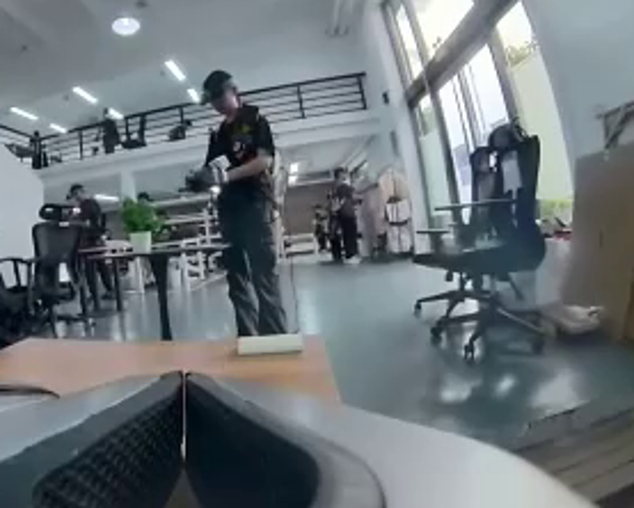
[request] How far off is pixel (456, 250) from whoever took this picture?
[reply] Around 2.08m
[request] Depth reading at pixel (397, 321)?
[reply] Around 2.57m
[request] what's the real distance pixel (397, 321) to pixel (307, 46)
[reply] Around 5.73m
